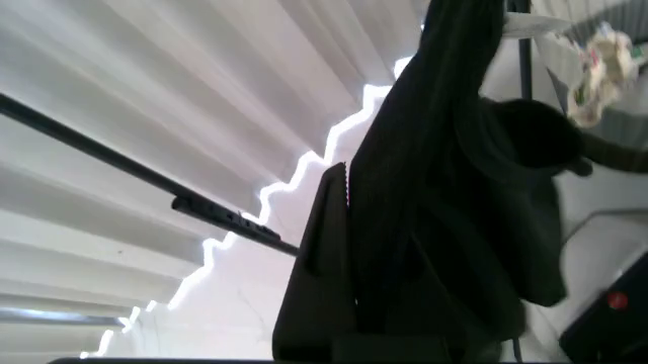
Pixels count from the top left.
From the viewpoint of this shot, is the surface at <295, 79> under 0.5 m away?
No
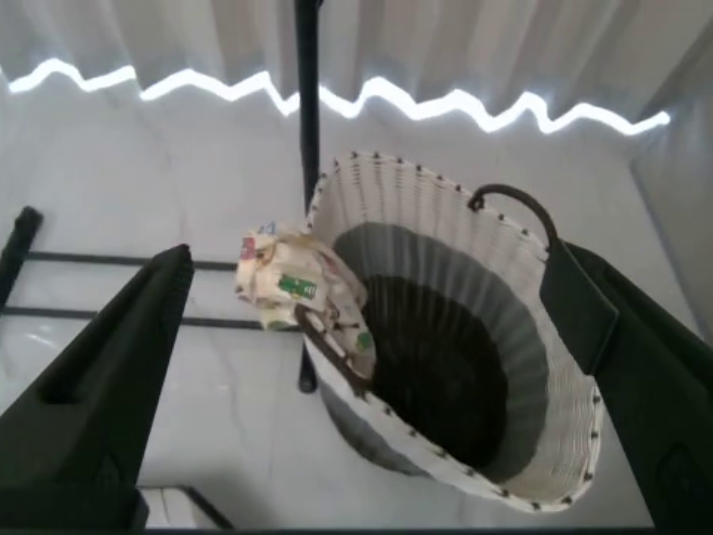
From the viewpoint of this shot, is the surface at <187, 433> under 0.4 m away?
No
